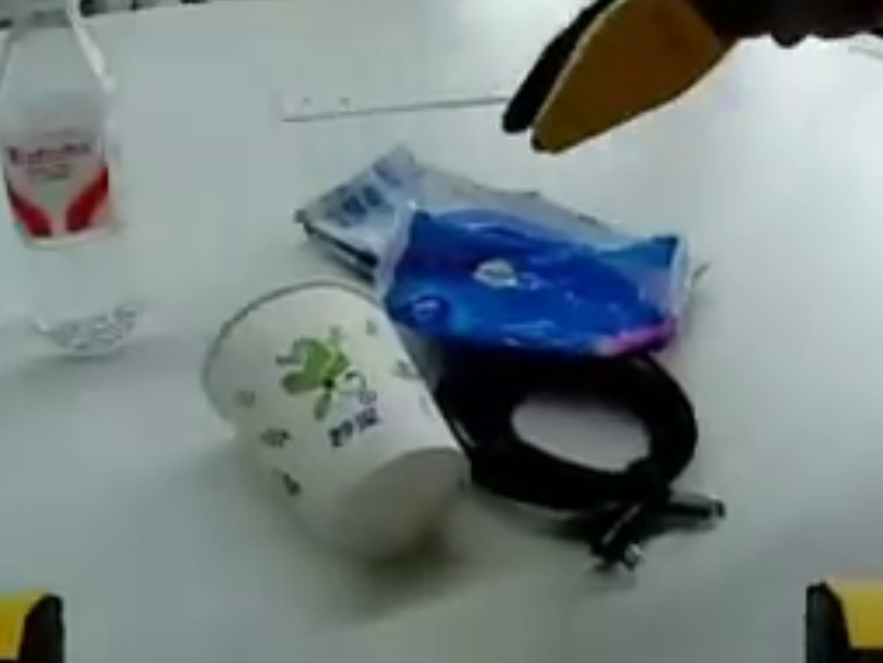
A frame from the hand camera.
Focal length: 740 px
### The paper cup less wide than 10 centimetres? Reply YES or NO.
YES

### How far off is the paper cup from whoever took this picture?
22.6 centimetres

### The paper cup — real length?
9.6 centimetres

